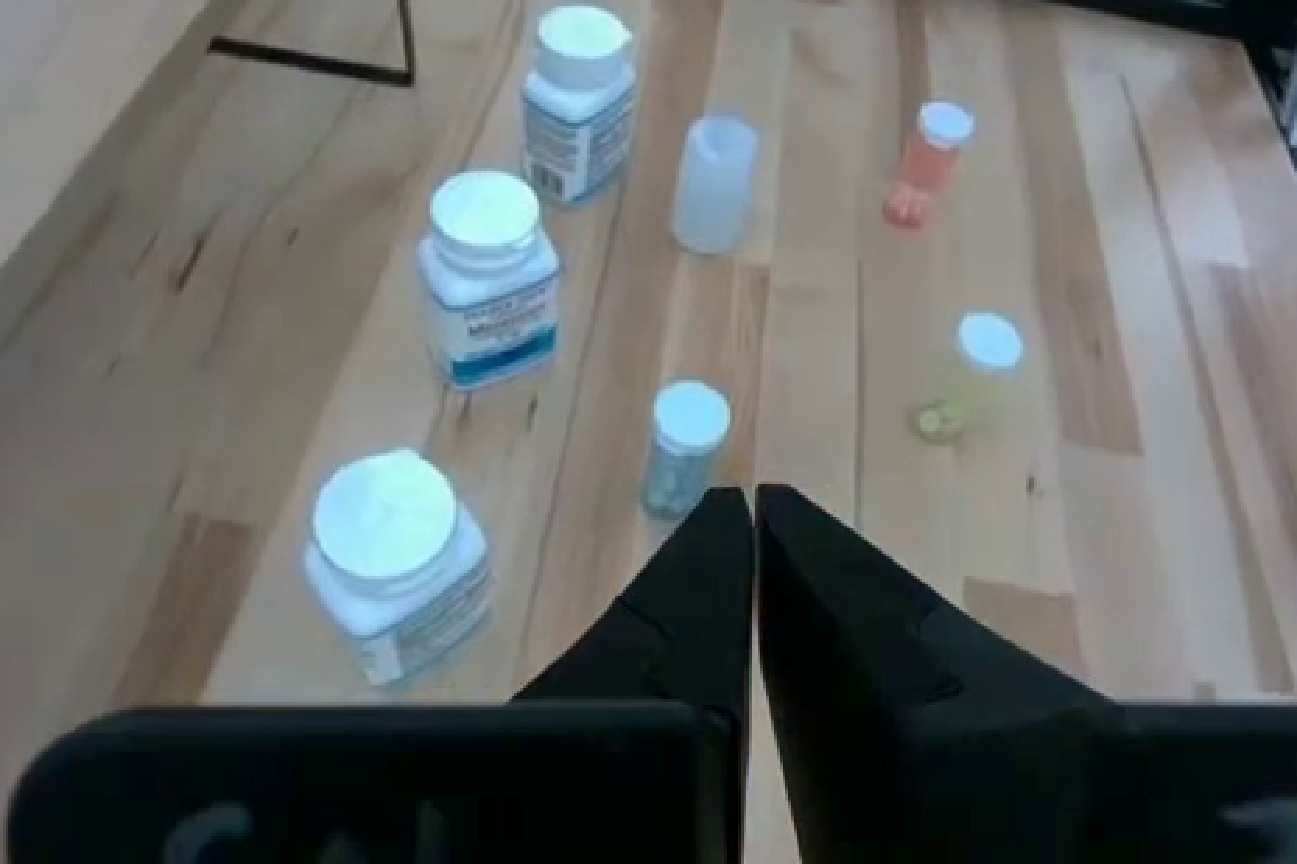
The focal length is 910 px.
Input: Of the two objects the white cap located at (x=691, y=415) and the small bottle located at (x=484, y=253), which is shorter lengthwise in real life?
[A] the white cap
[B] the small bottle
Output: A
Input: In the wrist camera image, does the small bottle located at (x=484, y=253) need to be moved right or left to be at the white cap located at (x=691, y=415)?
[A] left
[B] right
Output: B
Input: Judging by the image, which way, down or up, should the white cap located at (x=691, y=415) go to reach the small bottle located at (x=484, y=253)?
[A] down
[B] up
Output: B
